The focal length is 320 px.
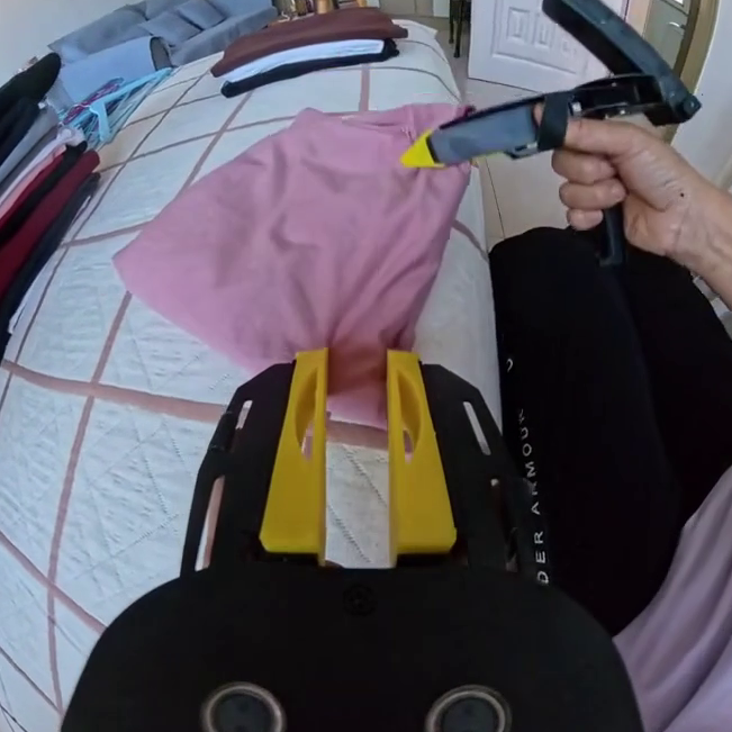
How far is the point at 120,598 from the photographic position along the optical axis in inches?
5.19

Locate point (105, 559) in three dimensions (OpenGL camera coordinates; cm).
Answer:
(-17.3, -13.3, -14.2)

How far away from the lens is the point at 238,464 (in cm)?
7.6

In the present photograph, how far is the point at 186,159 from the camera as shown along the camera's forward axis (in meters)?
0.30

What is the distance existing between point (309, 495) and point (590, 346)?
246 millimetres

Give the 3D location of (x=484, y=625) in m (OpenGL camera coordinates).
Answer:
(0.022, -0.046, -0.043)

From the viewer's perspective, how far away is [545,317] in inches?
9.58

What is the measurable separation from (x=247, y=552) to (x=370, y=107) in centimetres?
43.2

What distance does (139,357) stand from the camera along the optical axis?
0.20 m

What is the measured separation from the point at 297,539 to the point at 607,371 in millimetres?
253

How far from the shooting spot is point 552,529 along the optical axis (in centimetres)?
19.9

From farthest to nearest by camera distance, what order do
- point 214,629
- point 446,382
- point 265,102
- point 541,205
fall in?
point 541,205
point 265,102
point 446,382
point 214,629

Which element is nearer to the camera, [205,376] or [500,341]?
[205,376]

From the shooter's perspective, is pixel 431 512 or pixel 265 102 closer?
pixel 431 512

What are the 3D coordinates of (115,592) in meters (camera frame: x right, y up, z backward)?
(-0.163, -0.152, -0.134)

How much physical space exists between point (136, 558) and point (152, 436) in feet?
0.27

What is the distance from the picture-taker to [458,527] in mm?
65

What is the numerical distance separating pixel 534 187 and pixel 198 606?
1.44 metres

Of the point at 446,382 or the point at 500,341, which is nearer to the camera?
the point at 446,382

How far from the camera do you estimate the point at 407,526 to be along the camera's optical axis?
0.215ft

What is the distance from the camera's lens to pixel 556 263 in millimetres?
247

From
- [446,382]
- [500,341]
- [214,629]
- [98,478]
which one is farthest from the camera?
[500,341]

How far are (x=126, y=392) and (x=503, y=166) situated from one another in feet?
4.74
